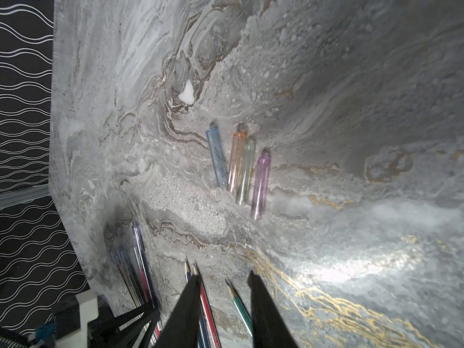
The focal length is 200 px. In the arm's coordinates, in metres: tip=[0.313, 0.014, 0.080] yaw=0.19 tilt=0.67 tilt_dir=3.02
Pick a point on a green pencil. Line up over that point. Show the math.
Green pencil: pixel (238, 302)
Where the gripper would land: (288, 223)
Gap right in the picture ≈ -0.046 m
Gap up in the picture ≈ -0.099 m
Picture right, in the arm's axes = (cos(yaw), sin(yaw)) = (cos(0.19), sin(0.19)) = (0.982, 0.189)
Picture up, in the arm's axes = (-sin(yaw), cos(yaw)) = (-0.189, 0.982)
Move = gap right × picture right + gap up × picture up = -0.046 × (0.982, 0.189) + (-0.099) × (-0.189, 0.982) = (-0.026, -0.106) m
New position = tip + move = (0.313, 0.014) + (-0.026, -0.106) = (0.287, -0.092) m
Distance to move = √((-0.026)² + (-0.106)²) = 0.109 m
Lined up before the move (within 0.02 m)? 0.109 ≥ 0.02, so no
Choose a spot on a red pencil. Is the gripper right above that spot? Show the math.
Red pencil: pixel (208, 316)
Where the gripper would land: (288, 223)
Gap right in the picture ≈ -0.091 m
Gap up in the picture ≈ -0.151 m
Picture right, in the arm's axes = (cos(yaw), sin(yaw)) = (cos(0.19), sin(0.19)) = (0.982, 0.189)
Picture up, in the arm's axes = (-sin(yaw), cos(yaw)) = (-0.189, 0.982)
Move = gap right × picture right + gap up × picture up = -0.091 × (0.982, 0.189) + (-0.151) × (-0.189, 0.982) = (-0.061, -0.165) m
New position = tip + move = (0.313, 0.014) + (-0.061, -0.165) = (0.252, -0.151) m
Distance to move = √((-0.061)² + (-0.165)²) = 0.176 m
Lined up (within 0.02 m)? 0.176 ≥ 0.02, so no
